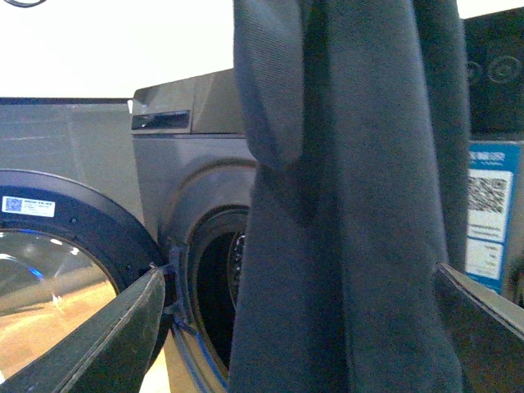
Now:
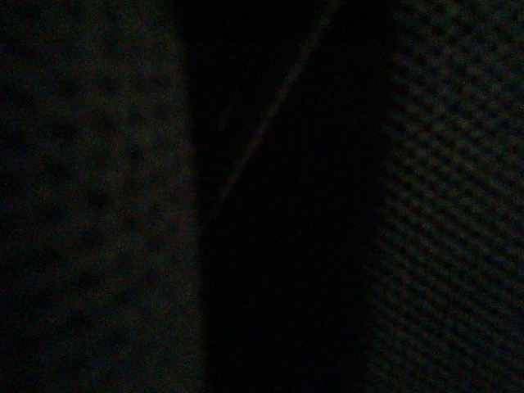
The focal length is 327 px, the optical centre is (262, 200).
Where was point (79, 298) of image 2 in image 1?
on the gripper
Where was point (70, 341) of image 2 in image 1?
on the gripper
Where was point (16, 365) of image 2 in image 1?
on the gripper
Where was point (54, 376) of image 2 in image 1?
on the gripper
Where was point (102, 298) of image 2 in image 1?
on the gripper
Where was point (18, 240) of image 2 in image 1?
on the gripper
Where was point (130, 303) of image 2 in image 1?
on the gripper
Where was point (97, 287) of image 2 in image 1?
on the gripper
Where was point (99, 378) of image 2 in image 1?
on the gripper
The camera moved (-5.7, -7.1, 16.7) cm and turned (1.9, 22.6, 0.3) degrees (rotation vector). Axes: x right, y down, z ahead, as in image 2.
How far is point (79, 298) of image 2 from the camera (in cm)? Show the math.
Match in image 1: it moves with the camera, so can't triangulate
Estimated depth ≈ 2.5 cm
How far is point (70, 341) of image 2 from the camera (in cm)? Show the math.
Match in image 1: it moves with the camera, so can't triangulate
Estimated depth ≈ 2.4 cm
